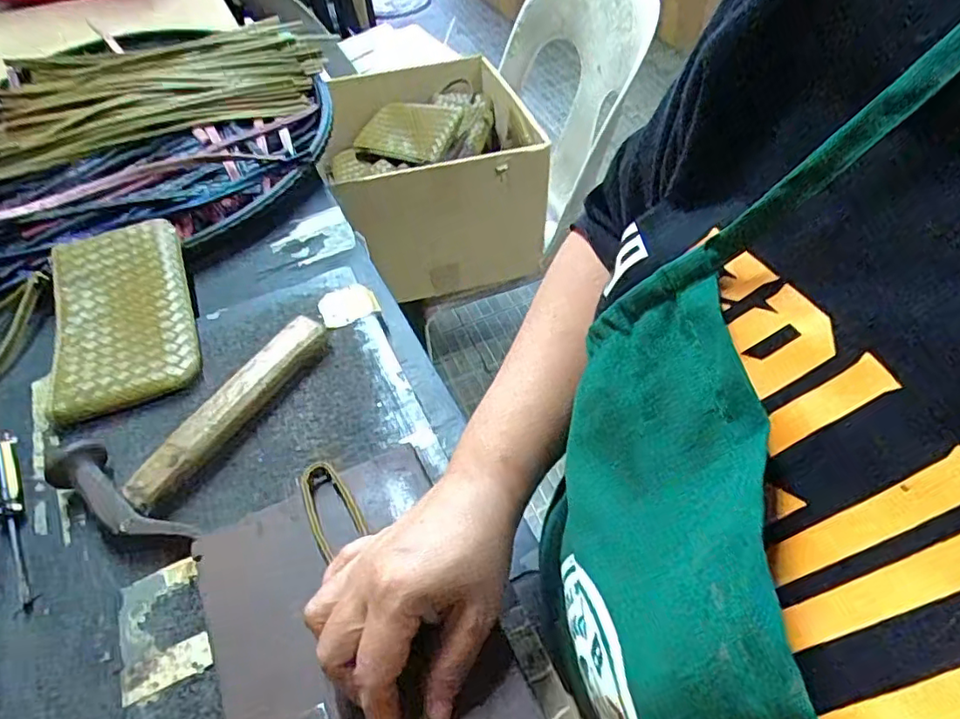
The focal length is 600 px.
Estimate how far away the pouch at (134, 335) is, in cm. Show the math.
Opposite edges: (125, 226), (125, 408)
Real size: about 15.4 cm
Size in pixels = 408 - 226 = 182 px
Depth = focal length * real size / size in pixels = 600 * 15.4 / 182 = 50.8 cm
